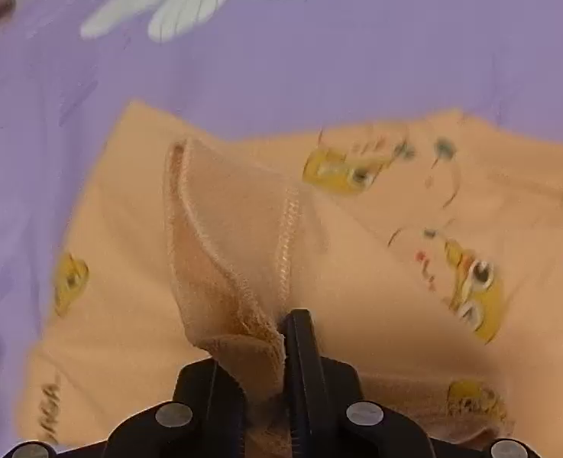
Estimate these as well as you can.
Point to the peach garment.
column 535, row 292
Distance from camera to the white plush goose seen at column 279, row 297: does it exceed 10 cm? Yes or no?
White plush goose not found
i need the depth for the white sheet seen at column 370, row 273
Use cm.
White sheet not found
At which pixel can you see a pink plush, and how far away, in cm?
Not in frame
